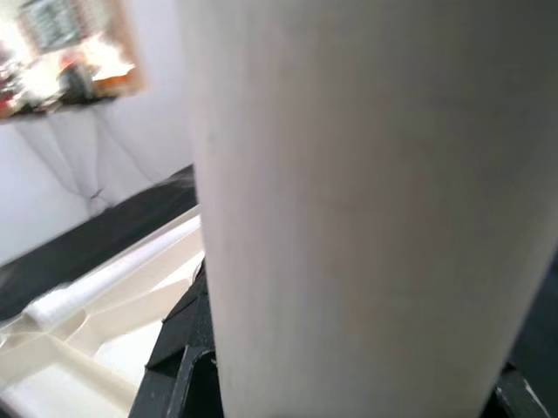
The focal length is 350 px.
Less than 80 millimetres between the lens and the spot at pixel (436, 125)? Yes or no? yes
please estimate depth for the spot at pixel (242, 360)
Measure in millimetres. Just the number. 61
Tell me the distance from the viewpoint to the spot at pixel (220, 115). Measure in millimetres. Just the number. 47
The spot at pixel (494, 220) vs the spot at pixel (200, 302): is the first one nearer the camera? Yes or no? yes
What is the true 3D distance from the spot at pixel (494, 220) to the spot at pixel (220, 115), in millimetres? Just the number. 39
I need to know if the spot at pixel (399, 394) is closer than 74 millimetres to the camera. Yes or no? yes
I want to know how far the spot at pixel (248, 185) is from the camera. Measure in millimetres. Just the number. 48
